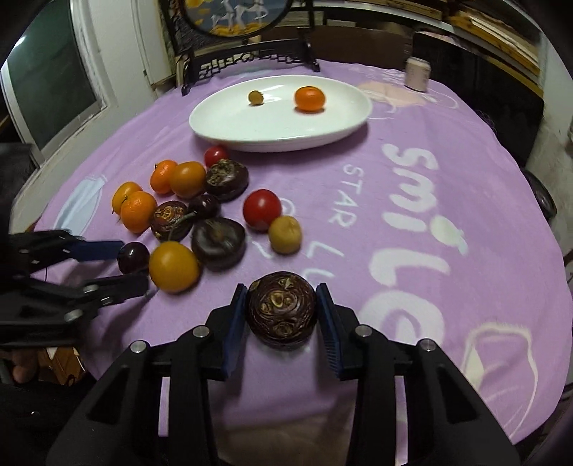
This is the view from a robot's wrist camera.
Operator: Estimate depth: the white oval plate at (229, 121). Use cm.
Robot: 28.9
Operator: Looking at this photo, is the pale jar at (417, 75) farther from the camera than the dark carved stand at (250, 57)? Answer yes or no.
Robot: no
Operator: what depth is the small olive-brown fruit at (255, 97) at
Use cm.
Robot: 30.2
